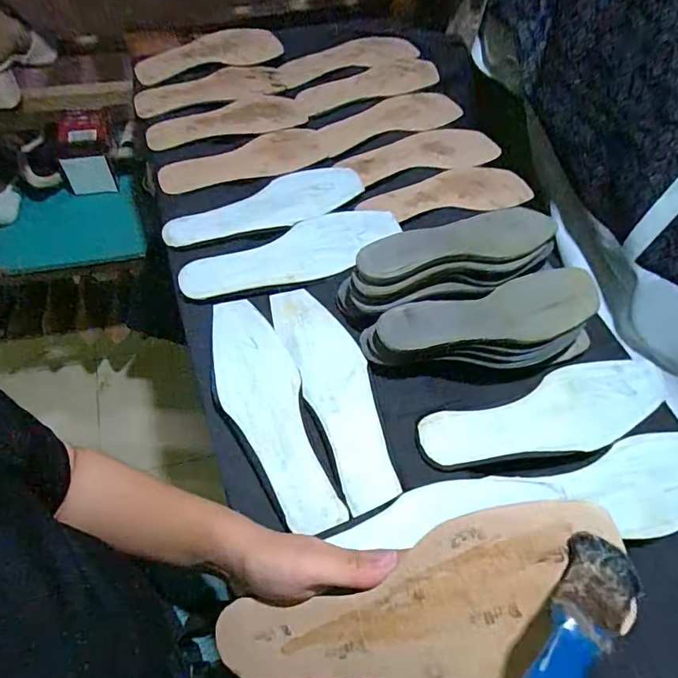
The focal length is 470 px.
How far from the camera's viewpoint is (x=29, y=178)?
3.082 ft

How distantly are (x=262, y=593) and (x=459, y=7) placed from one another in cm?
104.0

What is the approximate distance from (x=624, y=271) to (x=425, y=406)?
43.1 centimetres

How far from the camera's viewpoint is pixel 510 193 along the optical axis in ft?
2.15

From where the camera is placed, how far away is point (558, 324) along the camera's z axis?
508 mm

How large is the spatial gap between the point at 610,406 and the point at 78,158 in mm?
1034

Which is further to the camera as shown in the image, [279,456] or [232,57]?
[232,57]

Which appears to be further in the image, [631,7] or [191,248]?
[631,7]

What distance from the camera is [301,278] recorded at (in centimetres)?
55.7

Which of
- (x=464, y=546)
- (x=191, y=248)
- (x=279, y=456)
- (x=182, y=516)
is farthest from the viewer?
(x=191, y=248)

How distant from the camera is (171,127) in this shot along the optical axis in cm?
68.3

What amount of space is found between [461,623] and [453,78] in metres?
1.07

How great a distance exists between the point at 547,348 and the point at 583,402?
0.215 ft

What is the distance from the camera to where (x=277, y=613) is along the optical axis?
27.4 centimetres

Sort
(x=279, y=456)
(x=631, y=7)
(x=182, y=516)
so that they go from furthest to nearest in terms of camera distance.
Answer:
(x=631, y=7)
(x=279, y=456)
(x=182, y=516)

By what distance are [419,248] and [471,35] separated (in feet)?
2.31

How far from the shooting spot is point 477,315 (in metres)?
0.49

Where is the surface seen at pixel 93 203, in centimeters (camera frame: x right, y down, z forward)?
(-53.2, -29.2, 99.6)

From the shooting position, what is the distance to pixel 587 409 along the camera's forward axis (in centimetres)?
49.6

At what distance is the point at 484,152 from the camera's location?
2.377 ft

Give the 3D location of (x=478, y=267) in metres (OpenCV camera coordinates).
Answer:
(0.153, -0.078, 0.530)

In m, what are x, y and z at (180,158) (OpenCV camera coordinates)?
(-0.230, -0.259, 0.675)

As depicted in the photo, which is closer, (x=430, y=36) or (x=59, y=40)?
(x=59, y=40)
